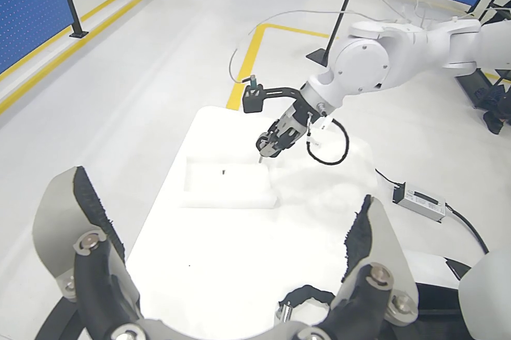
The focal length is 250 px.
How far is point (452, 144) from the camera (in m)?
1.819
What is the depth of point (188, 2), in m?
3.129
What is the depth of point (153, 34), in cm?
252.6
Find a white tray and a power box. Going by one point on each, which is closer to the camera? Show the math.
White tray: at (225, 184), depth: about 67.4 cm
Power box: at (420, 202), depth: about 139.1 cm
Depths: 67.4 < 139.1
Closer: white tray
